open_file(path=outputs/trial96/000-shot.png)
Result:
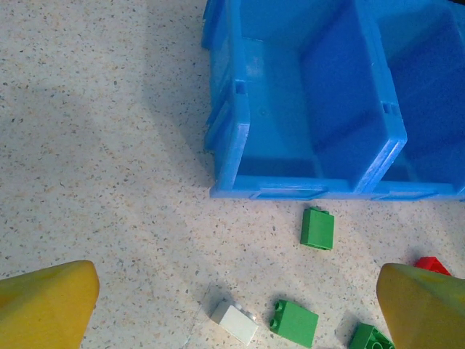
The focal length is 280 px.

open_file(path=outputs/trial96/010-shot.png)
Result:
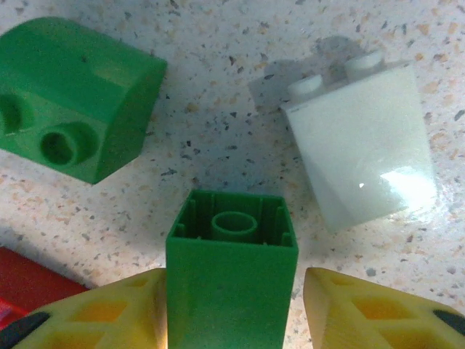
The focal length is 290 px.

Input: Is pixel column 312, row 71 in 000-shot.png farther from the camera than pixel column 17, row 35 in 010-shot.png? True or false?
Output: True.
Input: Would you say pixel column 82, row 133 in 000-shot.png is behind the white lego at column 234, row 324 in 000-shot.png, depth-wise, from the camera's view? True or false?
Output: True.
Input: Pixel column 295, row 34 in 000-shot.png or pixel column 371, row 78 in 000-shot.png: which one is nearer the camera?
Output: pixel column 371, row 78 in 000-shot.png
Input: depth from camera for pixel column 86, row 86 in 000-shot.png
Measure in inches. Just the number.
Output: 11.5
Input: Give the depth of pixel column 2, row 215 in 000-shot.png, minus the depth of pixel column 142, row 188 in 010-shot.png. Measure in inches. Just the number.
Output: 5.5
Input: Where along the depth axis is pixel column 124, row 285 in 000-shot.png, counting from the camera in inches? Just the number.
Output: 9.8
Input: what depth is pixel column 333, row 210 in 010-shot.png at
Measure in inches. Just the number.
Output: 3.1
